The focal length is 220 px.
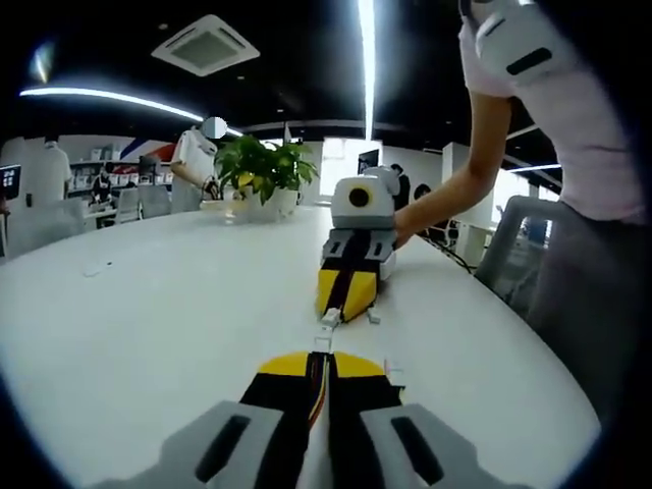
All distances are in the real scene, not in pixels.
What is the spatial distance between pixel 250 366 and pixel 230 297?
0.325 feet

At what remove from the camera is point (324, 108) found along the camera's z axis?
368.0 cm

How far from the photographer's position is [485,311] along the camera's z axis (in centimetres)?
19.0

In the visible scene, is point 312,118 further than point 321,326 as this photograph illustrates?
Yes

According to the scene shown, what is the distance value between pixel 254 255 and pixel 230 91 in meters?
4.242

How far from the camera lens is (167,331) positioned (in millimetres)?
127

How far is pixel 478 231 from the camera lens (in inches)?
114.45

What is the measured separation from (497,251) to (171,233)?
2.452 feet

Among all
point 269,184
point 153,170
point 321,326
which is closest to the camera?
point 321,326

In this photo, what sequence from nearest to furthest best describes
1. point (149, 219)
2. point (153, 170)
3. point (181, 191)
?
point (149, 219)
point (181, 191)
point (153, 170)

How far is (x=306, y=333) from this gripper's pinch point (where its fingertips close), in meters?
0.036

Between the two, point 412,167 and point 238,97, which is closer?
point 238,97

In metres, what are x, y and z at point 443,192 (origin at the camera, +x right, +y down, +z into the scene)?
(0.205, -0.106, 0.322)

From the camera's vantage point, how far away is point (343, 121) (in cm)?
422.1

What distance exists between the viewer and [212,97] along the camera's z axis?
9.690 feet

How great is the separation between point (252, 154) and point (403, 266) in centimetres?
57.2

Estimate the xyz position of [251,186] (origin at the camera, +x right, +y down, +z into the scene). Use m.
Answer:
(-0.251, -0.223, 0.668)

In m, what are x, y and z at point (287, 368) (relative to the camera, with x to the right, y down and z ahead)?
(-0.017, 0.051, 0.085)

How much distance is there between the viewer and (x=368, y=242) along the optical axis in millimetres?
253

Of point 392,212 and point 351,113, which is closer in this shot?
point 392,212

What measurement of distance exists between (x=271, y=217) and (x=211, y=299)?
56.7 cm

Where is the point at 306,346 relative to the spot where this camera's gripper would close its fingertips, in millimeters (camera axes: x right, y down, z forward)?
(-11, 15, 17)

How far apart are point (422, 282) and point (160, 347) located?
304 millimetres

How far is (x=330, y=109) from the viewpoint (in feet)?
12.164

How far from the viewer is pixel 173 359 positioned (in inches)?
4.03

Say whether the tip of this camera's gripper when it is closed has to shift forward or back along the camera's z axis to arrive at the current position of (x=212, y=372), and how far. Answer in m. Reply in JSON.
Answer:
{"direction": "back", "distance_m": 0.022}

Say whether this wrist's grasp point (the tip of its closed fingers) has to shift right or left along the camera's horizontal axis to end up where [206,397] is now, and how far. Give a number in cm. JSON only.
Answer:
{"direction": "left", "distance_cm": 6.2}
